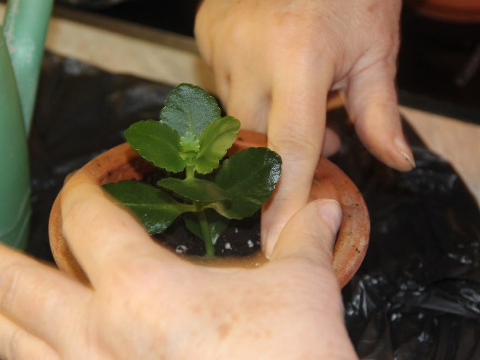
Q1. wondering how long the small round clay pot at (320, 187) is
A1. 12.5 cm

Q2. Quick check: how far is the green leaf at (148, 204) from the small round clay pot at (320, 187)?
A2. 7.6 cm

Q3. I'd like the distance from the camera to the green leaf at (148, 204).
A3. 36.6 cm

